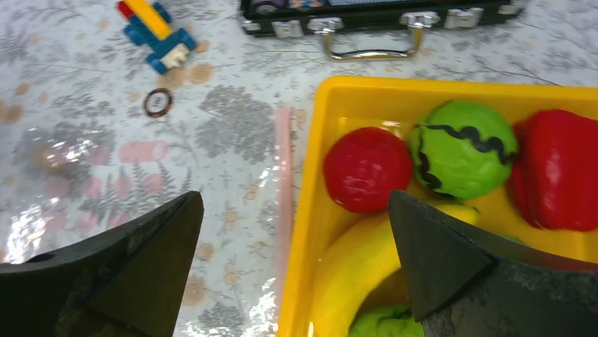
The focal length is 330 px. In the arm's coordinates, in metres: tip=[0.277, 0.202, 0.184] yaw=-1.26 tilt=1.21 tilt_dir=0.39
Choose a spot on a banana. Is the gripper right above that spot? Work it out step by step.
Banana: at (359, 262)
Where the gripper would land: (336, 235)
Error right in the picture ≈ 0.022 m
Error up in the picture ≈ -0.026 m
Picture right, in the arm's axes = (cos(yaw), sin(yaw)) = (cos(-1.26), sin(-1.26)) = (0.306, -0.952)
Picture up, in the arm's axes = (-sin(yaw), cos(yaw)) = (0.952, 0.306)
Move = error right × picture right + error up × picture up = 0.022 × (0.306, -0.952) + (-0.026) × (0.952, 0.306) = (-0.018, -0.029) m
Goal = tip + move = (0.277, 0.202) + (-0.018, -0.029) = (0.259, 0.173) m
Length of the move = √((-0.018)² + (-0.029)²) = 0.034 m
Lined up (within 0.02 m)? 0.034 ≥ 0.02, so no
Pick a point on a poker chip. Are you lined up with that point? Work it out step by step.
Poker chip: at (157, 103)
Where the gripper would land: (336, 235)
Error right in the picture ≈ -0.212 m
Error up in the picture ≈ 0.164 m
Picture right, in the arm's axes = (cos(yaw), sin(yaw)) = (cos(-1.26), sin(-1.26)) = (0.306, -0.952)
Picture up, in the arm's axes = (-sin(yaw), cos(yaw)) = (0.952, 0.306)
Move = error right × picture right + error up × picture up = -0.212 × (0.306, -0.952) + 0.164 × (0.952, 0.306) = (0.091, 0.252) m
Goal = tip + move = (0.277, 0.202) + (0.091, 0.252) = (0.368, 0.454) m
Length of the move = √(0.091² + 0.252²) = 0.268 m
Lined up (within 0.02 m)? 0.268 ≥ 0.02, so no
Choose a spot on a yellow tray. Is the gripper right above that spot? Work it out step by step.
Yellow tray: at (359, 101)
Where the gripper would land: (336, 235)
Error right in the picture ≈ 0.031 m
Error up in the picture ≈ 0.119 m
Picture right, in the arm's axes = (cos(yaw), sin(yaw)) = (cos(-1.26), sin(-1.26)) = (0.306, -0.952)
Picture up, in the arm's axes = (-sin(yaw), cos(yaw)) = (0.952, 0.306)
Move = error right × picture right + error up × picture up = 0.031 × (0.306, -0.952) + 0.119 × (0.952, 0.306) = (0.123, 0.007) m
Goal = tip + move = (0.277, 0.202) + (0.123, 0.007) = (0.400, 0.209) m
Length of the move = √(0.123² + 0.007²) = 0.123 m
Lined up (within 0.02 m)? 0.123 ≥ 0.02, so no
